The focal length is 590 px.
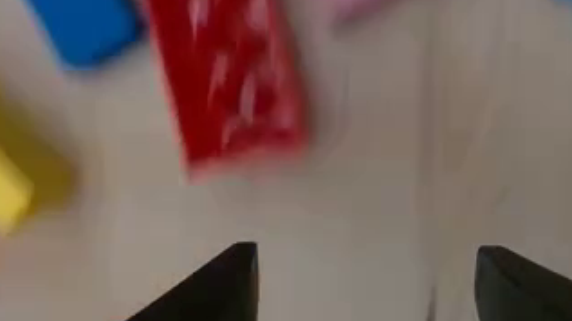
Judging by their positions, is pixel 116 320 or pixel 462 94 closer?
pixel 462 94

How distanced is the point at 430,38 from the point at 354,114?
29mm

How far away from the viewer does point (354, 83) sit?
16.5 centimetres

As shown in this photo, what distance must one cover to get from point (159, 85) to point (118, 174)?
30 mm

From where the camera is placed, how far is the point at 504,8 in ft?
0.511

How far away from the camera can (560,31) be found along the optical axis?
0.154 m

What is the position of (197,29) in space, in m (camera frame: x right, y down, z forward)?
(-0.022, -0.033, 0.149)

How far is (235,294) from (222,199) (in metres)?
0.093

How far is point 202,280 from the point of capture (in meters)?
0.087

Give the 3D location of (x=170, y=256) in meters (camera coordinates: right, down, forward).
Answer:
(-0.035, 0.030, 0.180)

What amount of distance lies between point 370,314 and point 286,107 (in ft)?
0.227

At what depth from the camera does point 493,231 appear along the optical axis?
6.46 inches

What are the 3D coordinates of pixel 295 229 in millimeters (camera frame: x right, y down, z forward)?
(3, 21, 173)

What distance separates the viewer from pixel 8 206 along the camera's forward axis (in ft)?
0.521

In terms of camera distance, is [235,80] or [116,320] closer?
[235,80]

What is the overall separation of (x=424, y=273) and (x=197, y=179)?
7.2cm

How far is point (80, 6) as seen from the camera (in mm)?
160

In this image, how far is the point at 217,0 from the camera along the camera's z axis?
147mm

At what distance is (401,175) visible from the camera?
0.166 meters

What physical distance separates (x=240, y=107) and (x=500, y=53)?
72mm

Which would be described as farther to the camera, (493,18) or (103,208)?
(103,208)
